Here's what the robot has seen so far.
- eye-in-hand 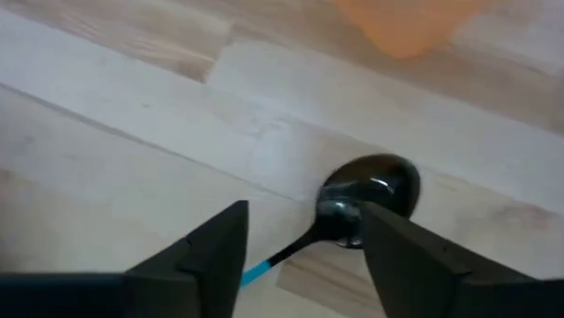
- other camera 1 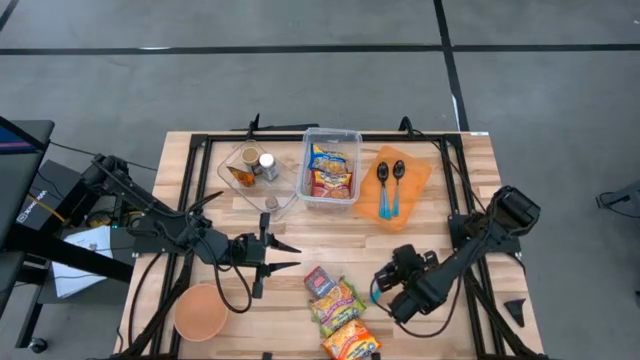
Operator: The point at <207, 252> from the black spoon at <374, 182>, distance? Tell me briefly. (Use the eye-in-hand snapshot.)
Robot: Somewhere around 4.2 in.
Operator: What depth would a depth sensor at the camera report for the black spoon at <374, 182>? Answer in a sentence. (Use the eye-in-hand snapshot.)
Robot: The camera is 6.0 in from the black spoon at <374, 182>.
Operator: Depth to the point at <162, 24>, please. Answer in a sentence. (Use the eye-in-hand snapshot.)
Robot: The camera is 7.5 in from the point at <162, 24>.
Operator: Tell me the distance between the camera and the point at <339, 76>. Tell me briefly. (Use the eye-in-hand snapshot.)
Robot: Close to 7.2 in.
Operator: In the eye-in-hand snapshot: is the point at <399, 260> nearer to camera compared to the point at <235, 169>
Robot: Yes.
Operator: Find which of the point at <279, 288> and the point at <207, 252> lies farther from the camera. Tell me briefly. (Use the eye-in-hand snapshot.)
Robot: Farther: the point at <279, 288>
